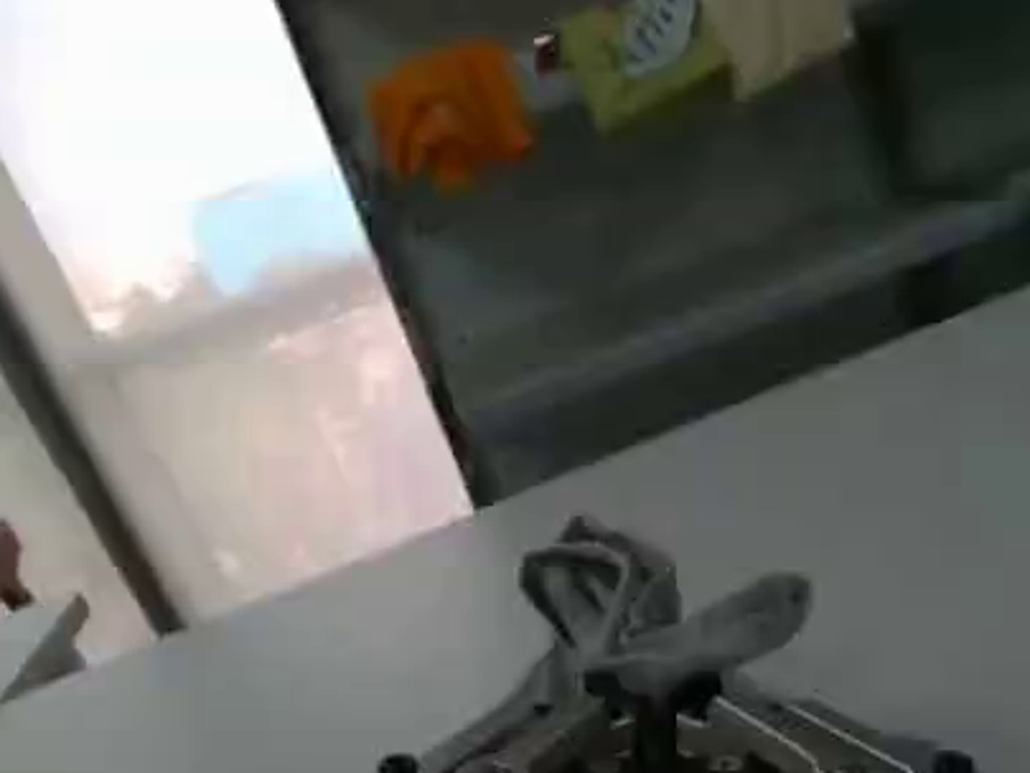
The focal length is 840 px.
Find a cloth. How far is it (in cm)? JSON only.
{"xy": [446, 105], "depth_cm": 101.5}
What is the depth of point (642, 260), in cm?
152.5
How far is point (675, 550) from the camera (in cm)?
46.7
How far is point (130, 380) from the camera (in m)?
1.594
